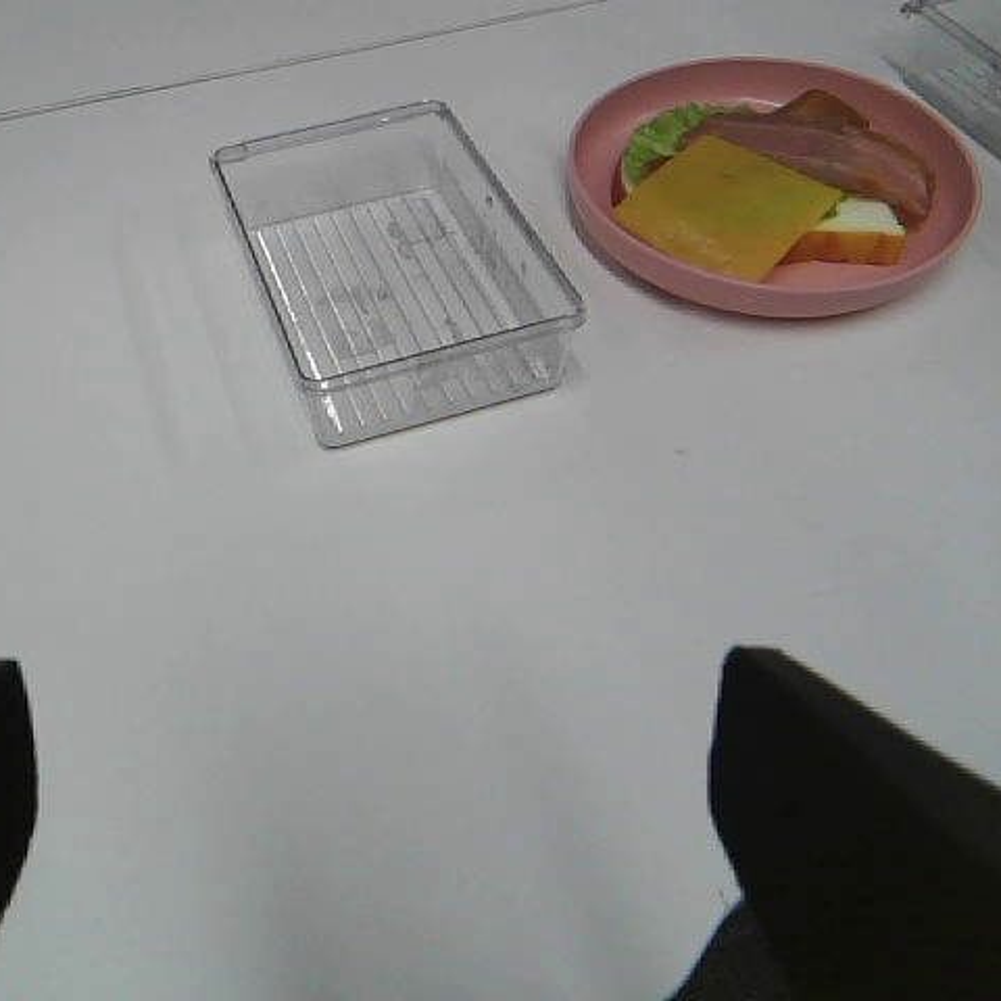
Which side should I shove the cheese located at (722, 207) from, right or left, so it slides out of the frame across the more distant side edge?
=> right
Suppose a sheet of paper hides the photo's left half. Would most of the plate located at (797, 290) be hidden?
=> no
